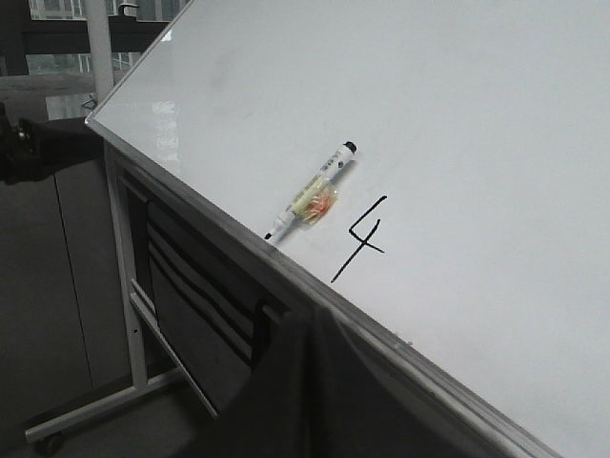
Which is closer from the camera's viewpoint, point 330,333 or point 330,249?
point 330,333

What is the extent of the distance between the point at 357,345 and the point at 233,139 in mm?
350

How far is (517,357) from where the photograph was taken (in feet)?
1.029

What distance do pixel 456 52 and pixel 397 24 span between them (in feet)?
0.351

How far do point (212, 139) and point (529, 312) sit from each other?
46.9cm

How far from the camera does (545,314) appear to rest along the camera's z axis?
31.8cm

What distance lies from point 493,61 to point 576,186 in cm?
16.3

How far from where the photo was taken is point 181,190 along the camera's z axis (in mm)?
624

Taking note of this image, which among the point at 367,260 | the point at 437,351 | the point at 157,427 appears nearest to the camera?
the point at 437,351

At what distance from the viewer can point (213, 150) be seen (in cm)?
63.5

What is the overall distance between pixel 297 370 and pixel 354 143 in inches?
16.96

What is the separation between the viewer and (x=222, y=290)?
2.226 ft

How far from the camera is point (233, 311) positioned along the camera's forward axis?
667mm

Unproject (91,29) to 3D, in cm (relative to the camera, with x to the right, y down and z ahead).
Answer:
(-40.2, -35.2, 87.3)

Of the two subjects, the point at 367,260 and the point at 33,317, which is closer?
the point at 367,260

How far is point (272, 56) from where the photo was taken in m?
0.672

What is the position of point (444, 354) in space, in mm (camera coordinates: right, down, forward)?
(98, 98, 339)

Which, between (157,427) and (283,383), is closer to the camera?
(283,383)

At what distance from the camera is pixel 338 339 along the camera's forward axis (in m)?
0.096

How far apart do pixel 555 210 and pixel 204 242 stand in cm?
48.6

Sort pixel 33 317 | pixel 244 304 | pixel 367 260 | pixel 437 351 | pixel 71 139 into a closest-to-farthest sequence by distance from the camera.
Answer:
pixel 437 351 → pixel 367 260 → pixel 71 139 → pixel 244 304 → pixel 33 317

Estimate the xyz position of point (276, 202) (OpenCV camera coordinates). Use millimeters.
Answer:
(-36, -18, 517)

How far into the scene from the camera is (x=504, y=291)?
1.114 ft
